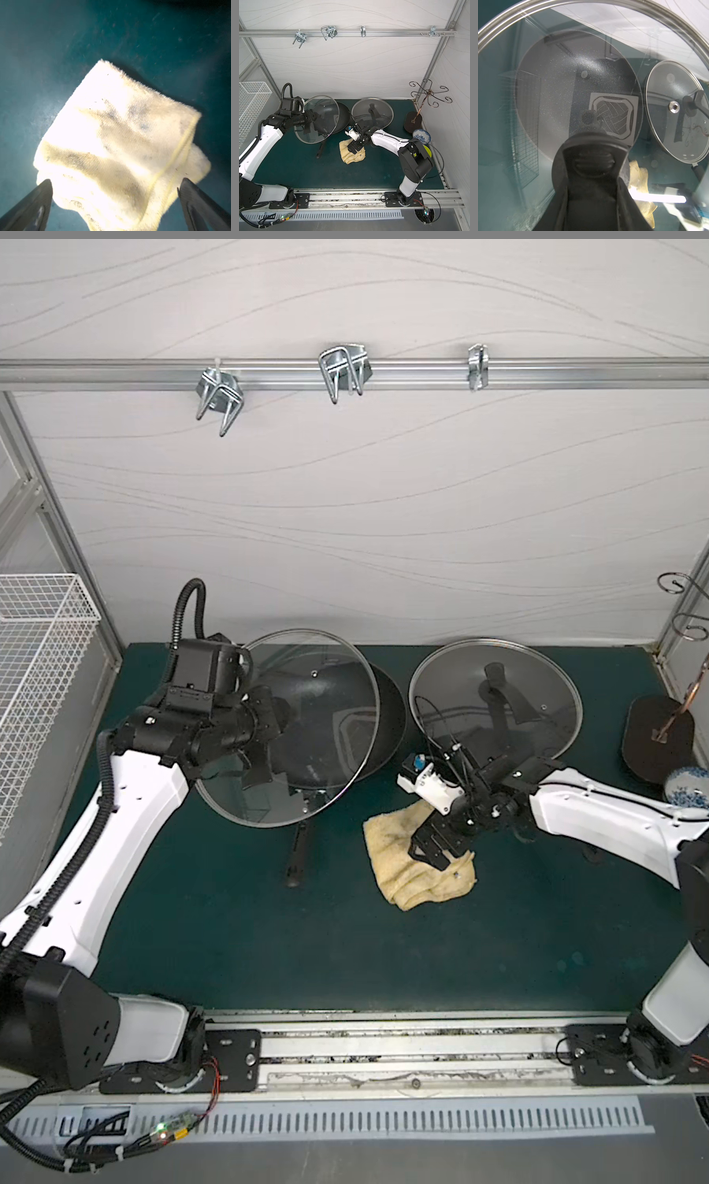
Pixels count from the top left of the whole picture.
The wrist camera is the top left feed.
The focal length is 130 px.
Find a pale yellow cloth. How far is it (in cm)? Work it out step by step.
Pixel: (117, 139)
Edge pixels: (80, 215), (167, 96)
Apparent span = √((167 − 80)² + (215 − 96)²) = 147 px
Physical span ≈ 16.9 cm
Depth = focal length × physical span / apparent span = 130 × 16.9 / 147 = 14.9 cm
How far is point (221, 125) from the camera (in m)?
0.144
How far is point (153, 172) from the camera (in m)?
0.141
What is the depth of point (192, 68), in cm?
15.1
